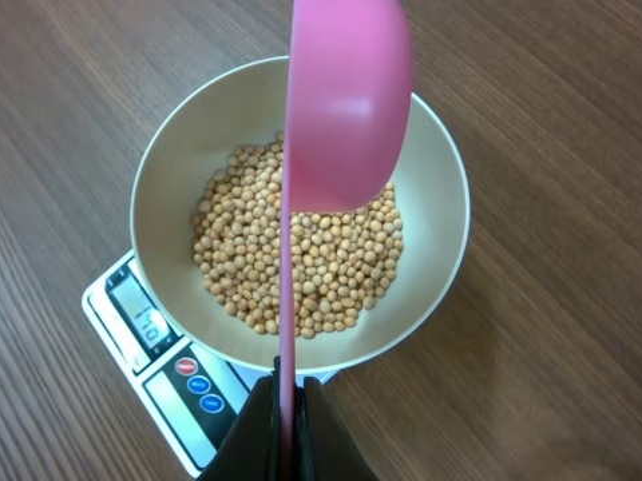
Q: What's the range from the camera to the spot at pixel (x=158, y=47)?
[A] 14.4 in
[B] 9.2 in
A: [A]
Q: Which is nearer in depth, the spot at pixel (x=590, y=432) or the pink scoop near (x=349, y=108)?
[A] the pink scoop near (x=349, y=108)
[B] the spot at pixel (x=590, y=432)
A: [A]
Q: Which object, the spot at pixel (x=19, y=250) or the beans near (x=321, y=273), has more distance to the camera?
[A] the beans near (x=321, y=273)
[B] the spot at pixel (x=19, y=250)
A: [B]
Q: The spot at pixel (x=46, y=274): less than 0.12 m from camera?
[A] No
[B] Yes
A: [A]
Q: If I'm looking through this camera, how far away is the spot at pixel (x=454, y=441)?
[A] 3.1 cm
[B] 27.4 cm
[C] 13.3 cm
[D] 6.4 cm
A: [B]
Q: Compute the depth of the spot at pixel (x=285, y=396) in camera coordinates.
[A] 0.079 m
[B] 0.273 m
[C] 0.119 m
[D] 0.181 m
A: [A]
